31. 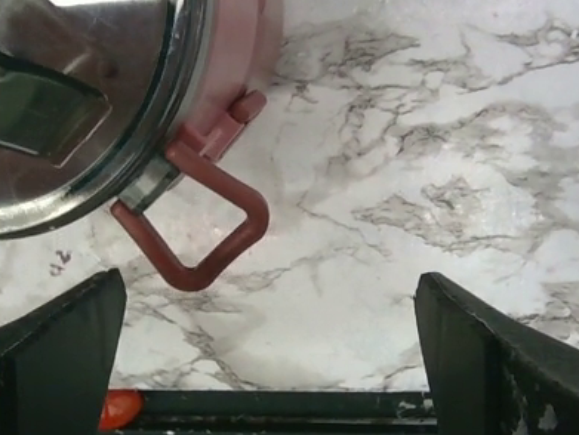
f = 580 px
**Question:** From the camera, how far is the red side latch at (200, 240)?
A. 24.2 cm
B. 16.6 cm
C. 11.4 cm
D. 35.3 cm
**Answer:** D. 35.3 cm

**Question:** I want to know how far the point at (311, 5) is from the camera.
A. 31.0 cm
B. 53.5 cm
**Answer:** A. 31.0 cm

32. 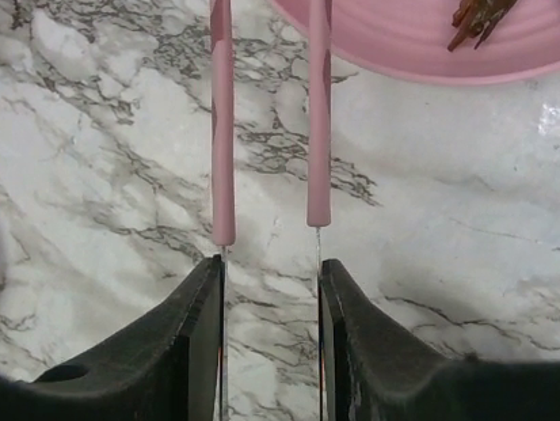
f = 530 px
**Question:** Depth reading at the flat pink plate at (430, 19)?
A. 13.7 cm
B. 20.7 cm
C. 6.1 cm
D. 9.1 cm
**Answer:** B. 20.7 cm

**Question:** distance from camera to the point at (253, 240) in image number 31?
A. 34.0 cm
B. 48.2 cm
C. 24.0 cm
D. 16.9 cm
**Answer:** D. 16.9 cm

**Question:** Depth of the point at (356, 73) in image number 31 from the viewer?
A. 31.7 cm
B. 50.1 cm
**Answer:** A. 31.7 cm

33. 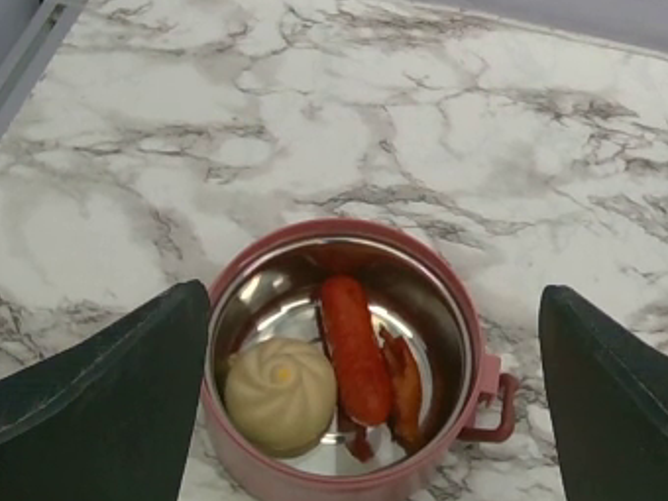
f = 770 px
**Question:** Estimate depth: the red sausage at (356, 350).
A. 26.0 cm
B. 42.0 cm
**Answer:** B. 42.0 cm

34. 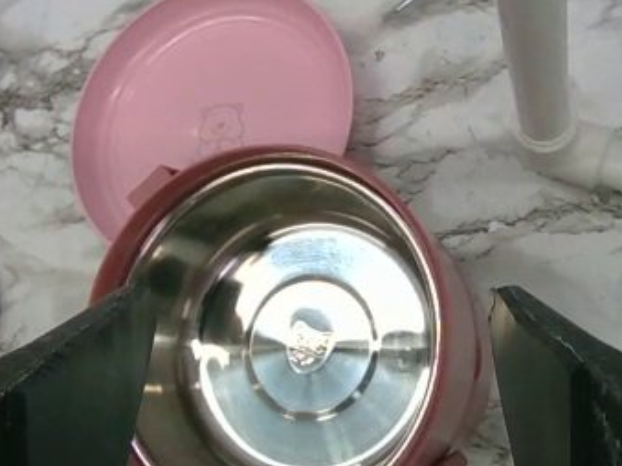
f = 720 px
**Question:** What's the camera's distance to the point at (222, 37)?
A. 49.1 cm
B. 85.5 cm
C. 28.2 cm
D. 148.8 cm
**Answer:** A. 49.1 cm

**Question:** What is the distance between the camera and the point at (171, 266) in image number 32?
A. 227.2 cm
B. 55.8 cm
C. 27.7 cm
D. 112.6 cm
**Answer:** C. 27.7 cm

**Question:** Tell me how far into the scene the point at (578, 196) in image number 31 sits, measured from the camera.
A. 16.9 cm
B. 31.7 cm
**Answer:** B. 31.7 cm

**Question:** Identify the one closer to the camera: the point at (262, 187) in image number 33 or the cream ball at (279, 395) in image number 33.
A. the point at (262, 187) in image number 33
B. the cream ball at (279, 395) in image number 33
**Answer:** B. the cream ball at (279, 395) in image number 33

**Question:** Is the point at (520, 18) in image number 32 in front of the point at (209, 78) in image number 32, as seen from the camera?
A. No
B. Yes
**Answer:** B. Yes

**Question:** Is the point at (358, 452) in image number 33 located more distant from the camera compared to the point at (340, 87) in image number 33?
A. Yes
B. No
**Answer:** B. No

